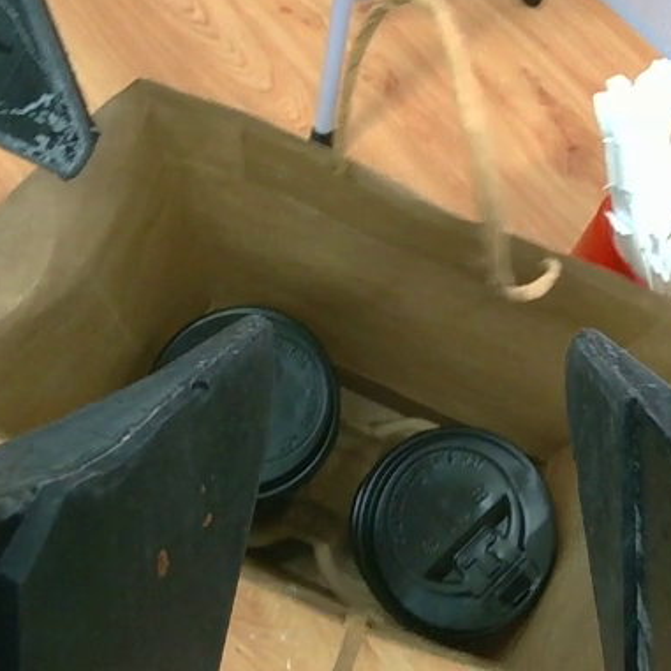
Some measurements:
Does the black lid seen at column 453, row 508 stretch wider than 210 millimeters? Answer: no
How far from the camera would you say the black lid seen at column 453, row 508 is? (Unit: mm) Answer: 322
